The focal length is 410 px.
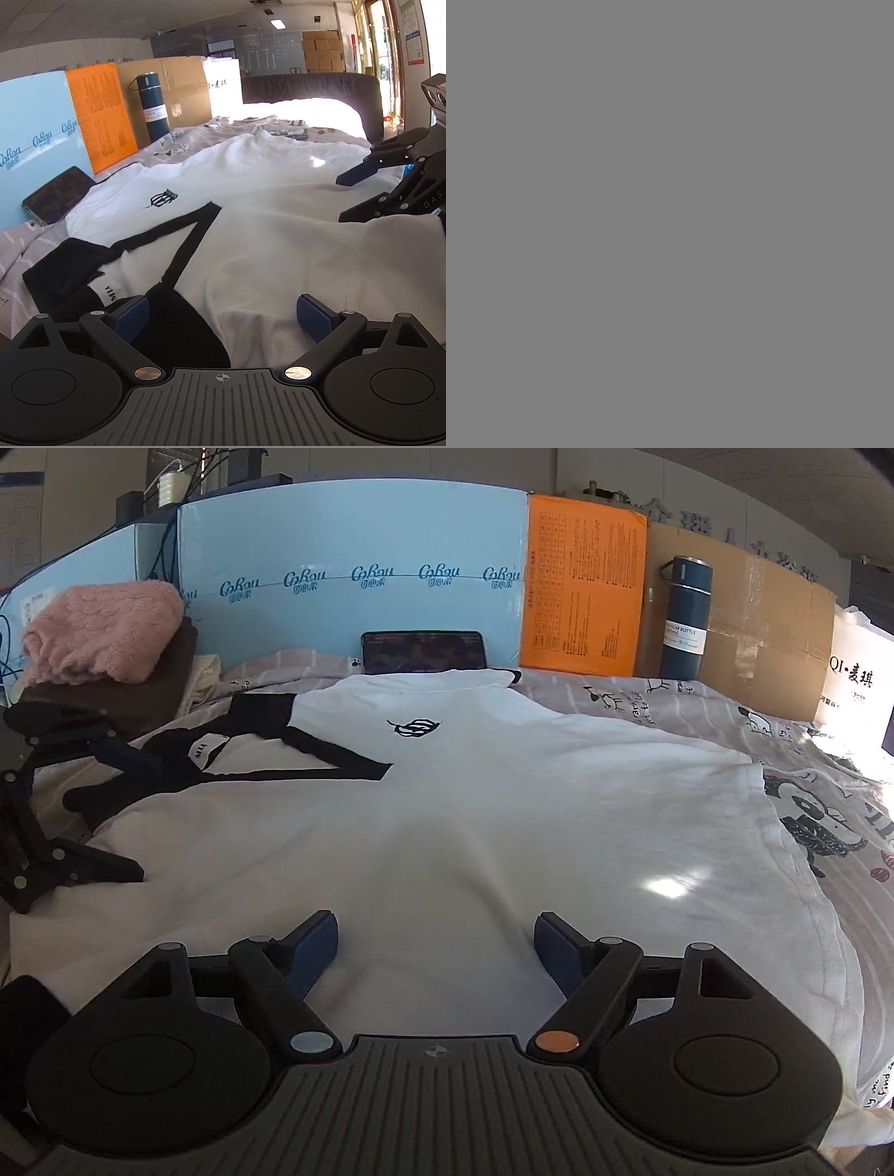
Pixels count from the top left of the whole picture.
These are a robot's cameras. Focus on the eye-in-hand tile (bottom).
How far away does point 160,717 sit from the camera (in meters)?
0.334

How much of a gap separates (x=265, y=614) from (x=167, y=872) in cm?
41.4

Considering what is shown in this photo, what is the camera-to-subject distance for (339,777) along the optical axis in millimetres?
258

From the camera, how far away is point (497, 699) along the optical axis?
0.367 metres

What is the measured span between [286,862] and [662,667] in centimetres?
59.4

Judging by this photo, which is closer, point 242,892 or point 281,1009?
point 281,1009

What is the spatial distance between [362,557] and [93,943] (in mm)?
501

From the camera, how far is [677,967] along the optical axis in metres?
0.079

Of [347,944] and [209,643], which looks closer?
[347,944]

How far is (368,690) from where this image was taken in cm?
39.3

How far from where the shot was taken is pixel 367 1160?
34mm

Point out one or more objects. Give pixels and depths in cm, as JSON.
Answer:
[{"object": "white shirt", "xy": [475, 806], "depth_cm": 23.2}]

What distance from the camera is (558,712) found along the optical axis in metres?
0.361

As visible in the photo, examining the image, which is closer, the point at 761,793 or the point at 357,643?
the point at 761,793

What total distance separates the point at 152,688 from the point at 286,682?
16.1 cm

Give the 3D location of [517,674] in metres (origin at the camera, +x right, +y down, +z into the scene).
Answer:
(0.090, -0.151, 0.414)

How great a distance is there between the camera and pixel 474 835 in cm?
20.8

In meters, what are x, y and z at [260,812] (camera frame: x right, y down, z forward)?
(-0.096, -0.004, 0.222)
